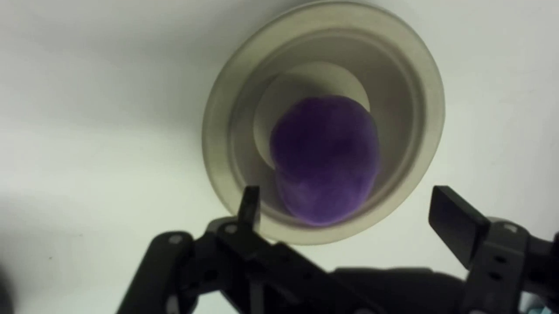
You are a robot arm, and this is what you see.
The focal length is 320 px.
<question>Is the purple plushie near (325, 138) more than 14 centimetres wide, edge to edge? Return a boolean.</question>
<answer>False</answer>
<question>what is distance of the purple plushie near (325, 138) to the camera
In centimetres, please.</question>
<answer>Around 17.3 centimetres.</answer>
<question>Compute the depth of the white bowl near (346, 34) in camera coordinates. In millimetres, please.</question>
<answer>I'd say 186 millimetres.</answer>
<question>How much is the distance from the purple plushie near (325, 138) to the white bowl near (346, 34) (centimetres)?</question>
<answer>Straight line: 6.4 centimetres.</answer>
